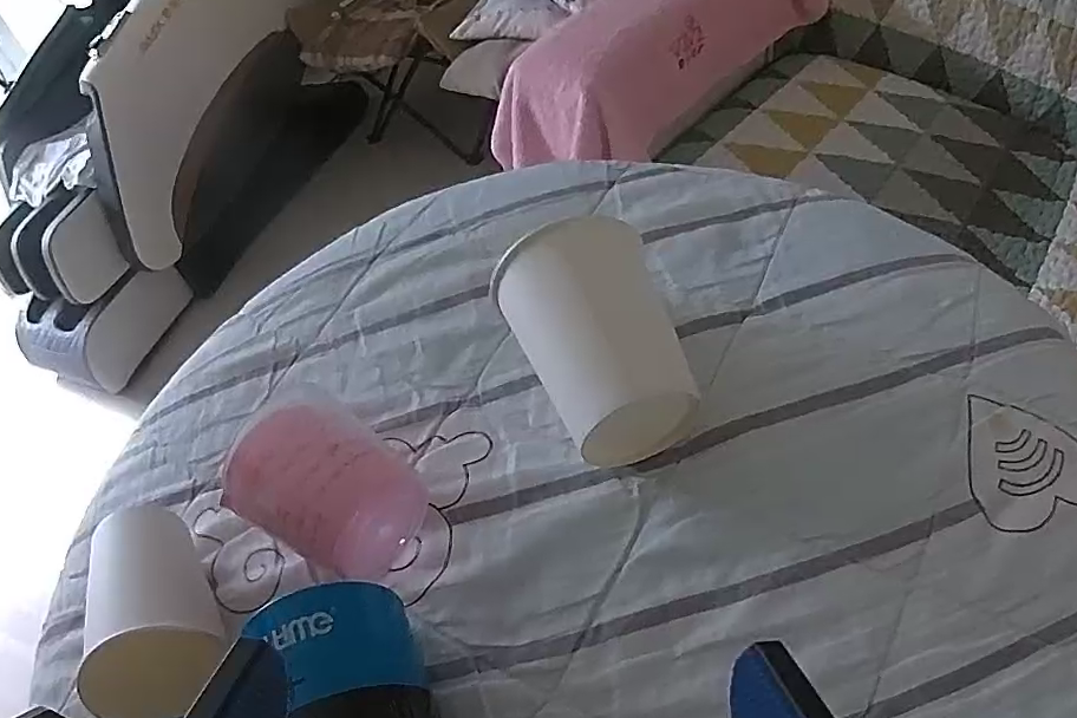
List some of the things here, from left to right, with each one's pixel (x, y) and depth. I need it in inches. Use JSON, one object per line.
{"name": "pink plastic cup", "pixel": [307, 472], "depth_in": 10.9}
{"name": "pillow", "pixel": [481, 70], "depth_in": 47.2}
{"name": "white paper cup", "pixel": [581, 299], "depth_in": 10.9}

